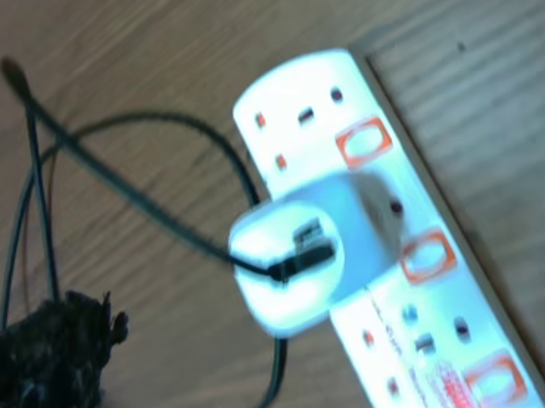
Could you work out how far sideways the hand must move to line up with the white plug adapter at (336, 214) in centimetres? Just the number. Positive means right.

-0.3

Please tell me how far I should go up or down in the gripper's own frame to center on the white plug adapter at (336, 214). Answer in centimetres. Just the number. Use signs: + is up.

-2.3

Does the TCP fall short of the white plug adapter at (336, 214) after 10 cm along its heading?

no

